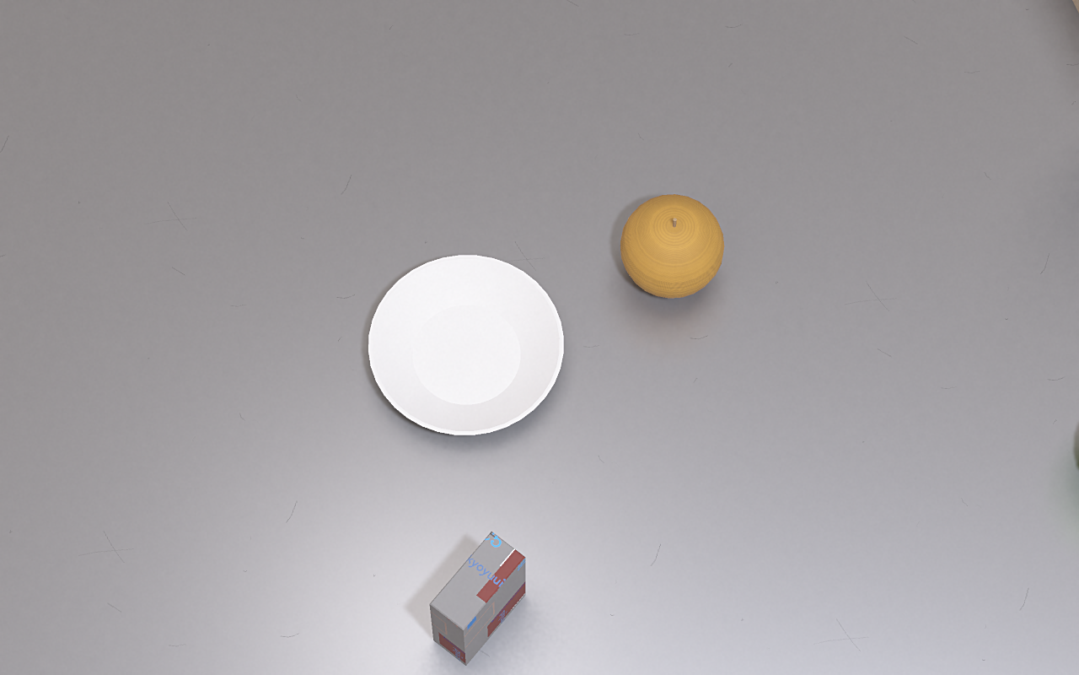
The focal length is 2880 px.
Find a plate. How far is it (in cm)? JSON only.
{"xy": [465, 345], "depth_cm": 209.7}
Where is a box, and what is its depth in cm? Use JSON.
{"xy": [478, 598], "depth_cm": 193.7}
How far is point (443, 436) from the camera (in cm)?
207.3
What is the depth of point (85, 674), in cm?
200.3
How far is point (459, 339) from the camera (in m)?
2.10
